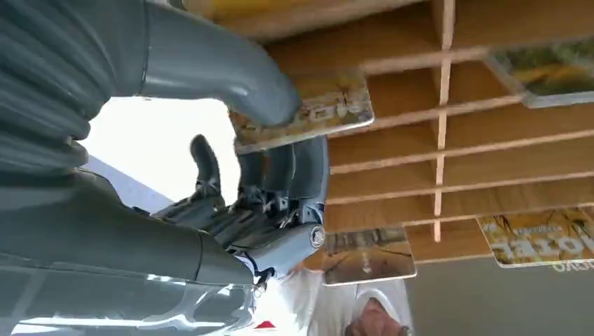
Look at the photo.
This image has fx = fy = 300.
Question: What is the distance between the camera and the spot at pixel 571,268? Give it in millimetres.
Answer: 296 mm

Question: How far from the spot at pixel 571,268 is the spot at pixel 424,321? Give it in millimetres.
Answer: 153 mm

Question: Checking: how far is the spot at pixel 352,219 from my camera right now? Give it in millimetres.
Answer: 207 mm

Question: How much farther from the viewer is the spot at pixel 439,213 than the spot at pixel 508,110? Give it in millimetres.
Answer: 27 mm

